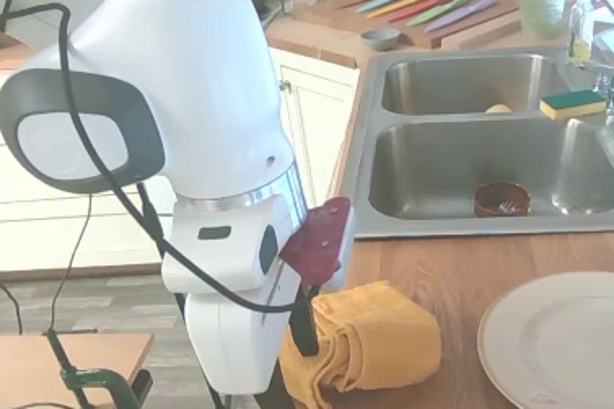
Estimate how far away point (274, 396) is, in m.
0.493
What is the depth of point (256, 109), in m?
0.394
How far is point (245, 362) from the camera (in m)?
0.413
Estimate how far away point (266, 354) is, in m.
0.440
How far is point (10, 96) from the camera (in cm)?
38.2
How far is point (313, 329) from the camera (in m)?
0.586
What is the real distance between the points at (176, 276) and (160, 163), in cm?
7.1
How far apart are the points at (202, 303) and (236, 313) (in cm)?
2.4
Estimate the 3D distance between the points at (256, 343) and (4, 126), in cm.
20.6
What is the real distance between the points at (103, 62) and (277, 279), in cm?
18.9
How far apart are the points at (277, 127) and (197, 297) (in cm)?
12.2
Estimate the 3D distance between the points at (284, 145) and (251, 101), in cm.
4.7
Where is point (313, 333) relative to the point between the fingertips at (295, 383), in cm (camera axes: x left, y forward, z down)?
-1.4, 2.2, -4.1
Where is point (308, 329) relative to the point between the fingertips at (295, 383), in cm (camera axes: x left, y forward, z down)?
-1.0, 1.7, -4.5
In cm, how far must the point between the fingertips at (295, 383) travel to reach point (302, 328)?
5.0
